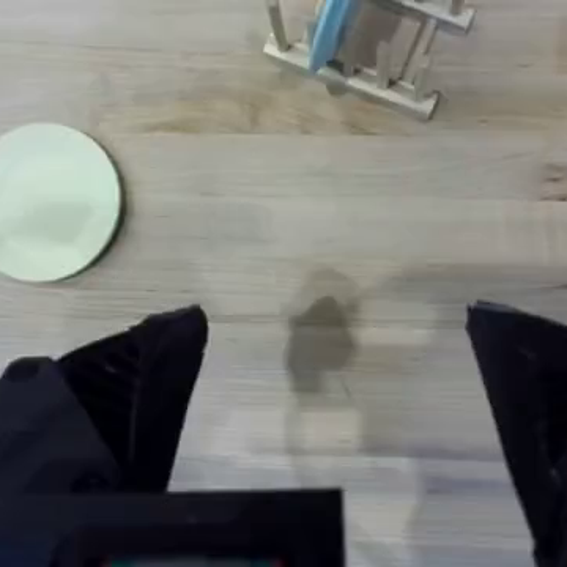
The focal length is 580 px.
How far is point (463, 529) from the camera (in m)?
0.390
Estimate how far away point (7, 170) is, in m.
0.418
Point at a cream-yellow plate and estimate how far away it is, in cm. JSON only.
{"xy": [44, 197], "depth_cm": 41.6}
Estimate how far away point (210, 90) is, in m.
0.421
